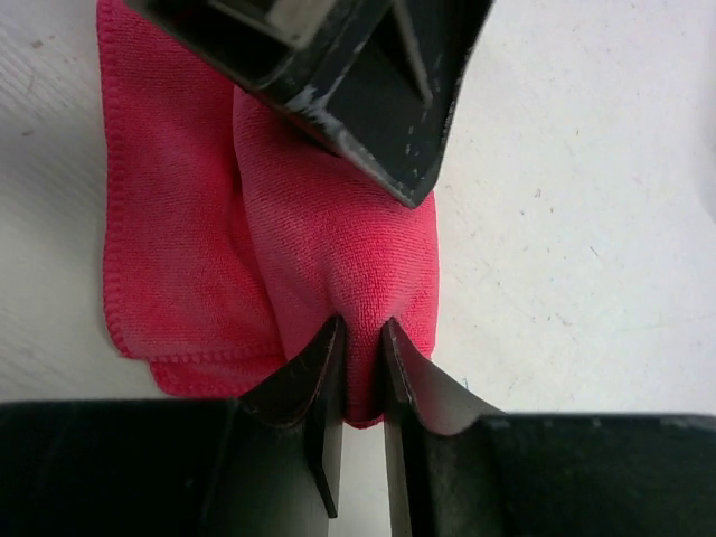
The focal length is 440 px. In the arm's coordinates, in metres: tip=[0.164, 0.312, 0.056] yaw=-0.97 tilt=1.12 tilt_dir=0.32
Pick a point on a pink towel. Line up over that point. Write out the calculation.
Pink towel: pixel (276, 267)
Where the gripper would land: (311, 333)
Offset right in the image ≈ -0.028 m
Offset up in the image ≈ 0.019 m
Image right, in the arm's axes = (cos(yaw), sin(yaw)) = (cos(-0.97), sin(-0.97)) = (0.565, -0.825)
Image up, in the arm's axes = (-sin(yaw), cos(yaw)) = (0.825, 0.565)
Move = offset right × image right + offset up × image up = -0.028 × (0.565, -0.825) + 0.019 × (0.825, 0.565) = (0.000, 0.034) m
New position = tip + move = (0.164, 0.312) + (0.000, 0.034) = (0.164, 0.346) m
Length of the move = √(0.000² + 0.034²) = 0.034 m
Lined up before the move (within 0.02 m)? 0.034 ≥ 0.02, so no
